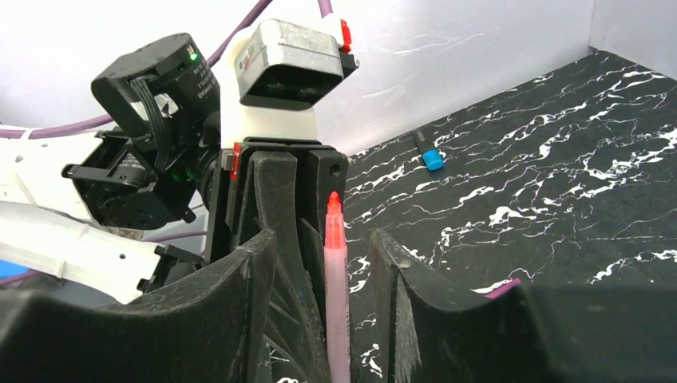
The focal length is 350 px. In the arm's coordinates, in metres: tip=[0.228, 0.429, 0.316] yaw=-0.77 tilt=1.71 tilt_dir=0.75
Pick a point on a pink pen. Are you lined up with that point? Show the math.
Pink pen: at (334, 238)
Going straight down, the gripper lands at: (333, 257)
Offset right in the picture ≈ 0.003 m
Offset up in the picture ≈ 0.006 m
Picture right, in the arm's axes = (cos(yaw), sin(yaw)) = (cos(-0.77), sin(-0.77)) = (0.718, -0.696)
Picture up, in the arm's axes = (-sin(yaw), cos(yaw)) = (0.696, 0.718)
Move = offset right * picture right + offset up * picture up = 0.003 * (0.718, -0.696) + 0.006 * (0.696, 0.718) = (0.006, 0.002) m
New position = tip + move = (0.228, 0.429) + (0.006, 0.002) = (0.234, 0.431) m
Length of the move = sqrt(0.006^2 + 0.002^2) = 0.006 m
Lined up (within 0.02 m)? 0.006 < 0.02, so yes
